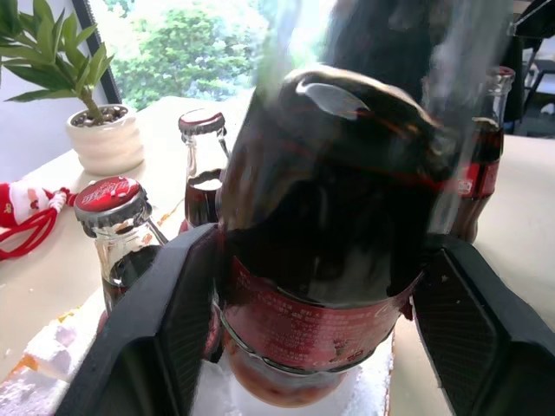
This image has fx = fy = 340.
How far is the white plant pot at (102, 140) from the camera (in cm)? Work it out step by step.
Real size ≈ 9.6 cm
Edge pixels: (74, 148), (139, 132)
Apparent size = √((139 - 74)² + (148 - 132)²) = 67 px
Distance from the camera = focal length · real size / apparent size = 340 · 9.6 / 67 = 48.7 cm
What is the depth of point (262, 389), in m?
0.11
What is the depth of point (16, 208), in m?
0.40
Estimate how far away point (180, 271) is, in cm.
6.9
